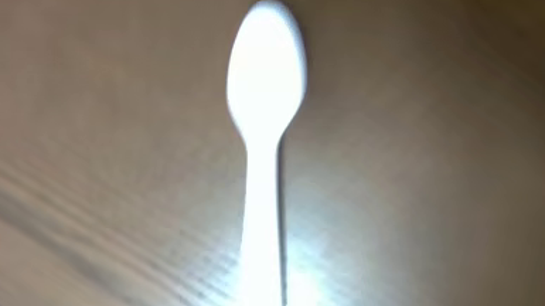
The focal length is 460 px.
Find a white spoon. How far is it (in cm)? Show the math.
Location: (265, 77)
Edges: (246, 298), (274, 0)
Size in the image = √((274 − 246)² + (298 − 0)²) = 299 px
Physical size ≈ 13.8 cm
Depth = focal length × physical size ÷ size in the image = 460 × 13.8 ÷ 299 = 21.2 cm
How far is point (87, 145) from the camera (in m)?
0.228
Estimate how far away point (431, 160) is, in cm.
20.5
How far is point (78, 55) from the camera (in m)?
0.219
